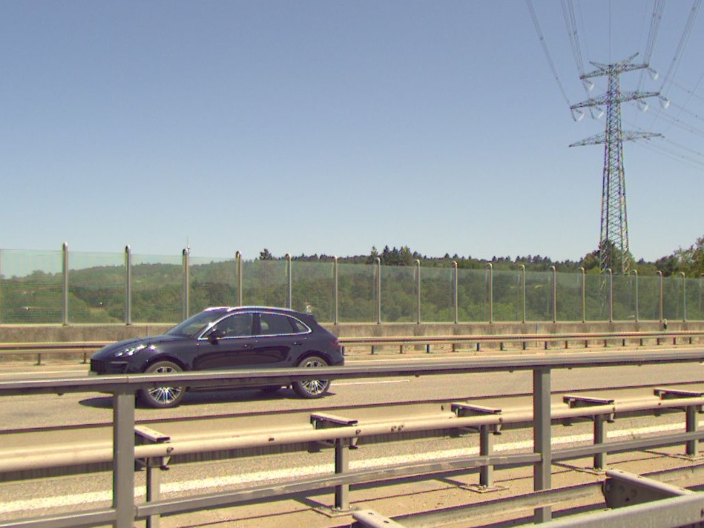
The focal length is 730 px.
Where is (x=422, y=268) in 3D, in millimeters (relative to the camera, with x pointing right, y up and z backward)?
(2913, -189, -30596)

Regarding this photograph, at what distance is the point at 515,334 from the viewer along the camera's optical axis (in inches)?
1237

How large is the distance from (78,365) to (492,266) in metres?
18.7

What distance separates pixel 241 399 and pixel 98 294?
41.5 feet

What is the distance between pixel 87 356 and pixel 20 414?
11.9 m

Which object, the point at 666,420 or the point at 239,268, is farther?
the point at 239,268

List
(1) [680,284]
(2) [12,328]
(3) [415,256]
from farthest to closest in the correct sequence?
(1) [680,284] → (3) [415,256] → (2) [12,328]

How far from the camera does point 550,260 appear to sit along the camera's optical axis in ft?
115

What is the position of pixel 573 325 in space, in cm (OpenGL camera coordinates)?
(1045, -279, -3522)

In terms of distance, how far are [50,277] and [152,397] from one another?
11.5 meters

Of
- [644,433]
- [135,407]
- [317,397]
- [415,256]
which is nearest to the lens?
[644,433]

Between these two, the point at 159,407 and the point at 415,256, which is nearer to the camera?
the point at 159,407

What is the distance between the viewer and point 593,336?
3605 centimetres

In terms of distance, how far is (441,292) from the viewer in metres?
31.3

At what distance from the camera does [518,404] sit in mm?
6388

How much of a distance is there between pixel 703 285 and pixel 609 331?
9.94m

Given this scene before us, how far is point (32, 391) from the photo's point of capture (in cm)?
1342

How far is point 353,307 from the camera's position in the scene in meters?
14.2

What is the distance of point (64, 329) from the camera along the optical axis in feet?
72.7

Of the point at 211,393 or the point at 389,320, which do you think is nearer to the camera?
the point at 211,393

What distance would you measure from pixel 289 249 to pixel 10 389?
1411 cm

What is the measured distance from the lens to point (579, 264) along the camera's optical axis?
35.9 meters

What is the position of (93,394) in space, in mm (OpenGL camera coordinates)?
(-4763, -2298, -13095)
